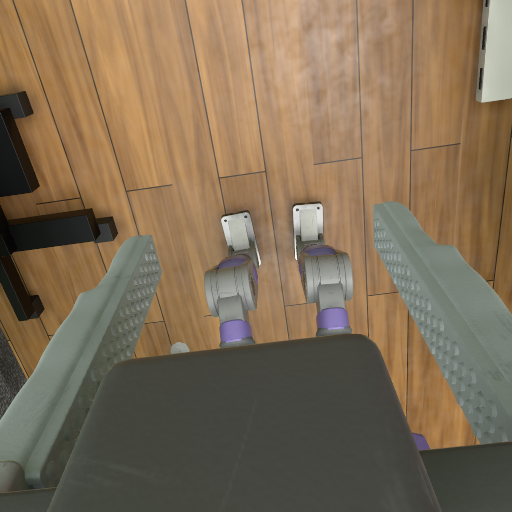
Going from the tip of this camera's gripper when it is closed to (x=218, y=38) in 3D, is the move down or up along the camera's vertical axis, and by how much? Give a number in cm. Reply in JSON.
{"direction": "up", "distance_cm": 51.1}

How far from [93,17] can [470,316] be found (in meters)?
1.186

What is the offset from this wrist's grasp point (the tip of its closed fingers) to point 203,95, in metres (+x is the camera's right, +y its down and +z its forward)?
(-0.135, -0.397, 0.962)

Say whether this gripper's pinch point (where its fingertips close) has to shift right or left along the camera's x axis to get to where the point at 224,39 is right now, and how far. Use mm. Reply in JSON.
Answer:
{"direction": "left", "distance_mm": 78}

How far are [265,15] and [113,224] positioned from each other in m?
0.675

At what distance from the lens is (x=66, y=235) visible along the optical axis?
1198mm

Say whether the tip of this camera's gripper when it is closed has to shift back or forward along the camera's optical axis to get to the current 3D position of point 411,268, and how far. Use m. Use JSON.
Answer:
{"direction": "back", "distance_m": 0.046}

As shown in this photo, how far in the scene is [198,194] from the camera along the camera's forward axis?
4.109ft

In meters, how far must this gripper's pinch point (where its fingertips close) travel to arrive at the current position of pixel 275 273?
1.207

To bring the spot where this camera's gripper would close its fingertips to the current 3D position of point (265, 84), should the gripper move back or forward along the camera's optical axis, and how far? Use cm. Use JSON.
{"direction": "forward", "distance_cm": 95.1}

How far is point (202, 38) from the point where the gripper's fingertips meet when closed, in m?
1.045

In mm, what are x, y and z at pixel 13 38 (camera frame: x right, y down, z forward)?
(-575, -516, 1068)

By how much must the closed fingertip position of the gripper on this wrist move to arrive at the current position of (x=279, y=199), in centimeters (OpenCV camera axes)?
(6.3, -15.2, 109.2)

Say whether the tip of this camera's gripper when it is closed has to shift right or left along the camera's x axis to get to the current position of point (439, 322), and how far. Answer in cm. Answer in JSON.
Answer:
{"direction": "right", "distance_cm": 3.9}

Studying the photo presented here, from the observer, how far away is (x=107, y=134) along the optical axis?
1.174 metres

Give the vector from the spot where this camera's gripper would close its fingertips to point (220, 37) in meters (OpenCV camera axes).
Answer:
(-0.087, -0.513, 0.901)

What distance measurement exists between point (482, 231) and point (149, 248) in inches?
53.04

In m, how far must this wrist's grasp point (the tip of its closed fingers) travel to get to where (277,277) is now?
1.214

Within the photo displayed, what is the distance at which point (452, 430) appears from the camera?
1.696 m

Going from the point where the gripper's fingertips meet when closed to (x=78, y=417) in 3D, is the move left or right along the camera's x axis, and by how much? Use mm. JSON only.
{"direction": "left", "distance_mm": 40}
